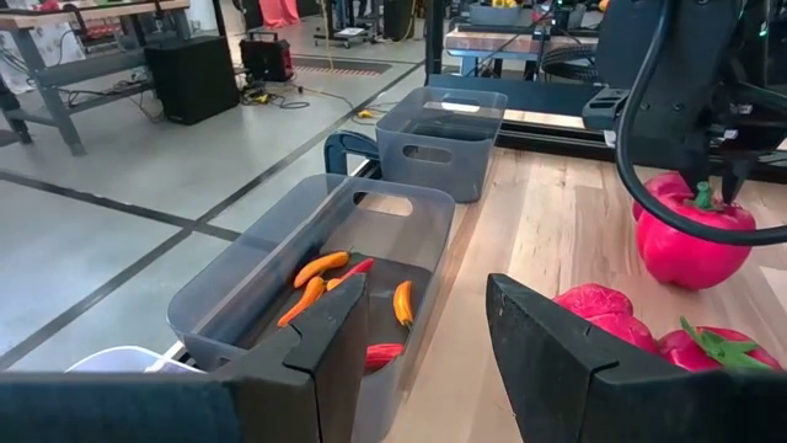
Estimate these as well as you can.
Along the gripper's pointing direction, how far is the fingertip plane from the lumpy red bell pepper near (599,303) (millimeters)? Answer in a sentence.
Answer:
The approach depth from the fingertips to the lumpy red bell pepper near (599,303) is about 126 mm.
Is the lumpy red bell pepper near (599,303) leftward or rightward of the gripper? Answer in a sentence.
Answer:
In this image, the lumpy red bell pepper near (599,303) sits on the gripper's right.
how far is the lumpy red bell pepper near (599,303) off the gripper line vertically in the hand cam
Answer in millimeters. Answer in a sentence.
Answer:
To line the gripper up with the lumpy red bell pepper near (599,303) in its own frame, it must move 79 mm down.
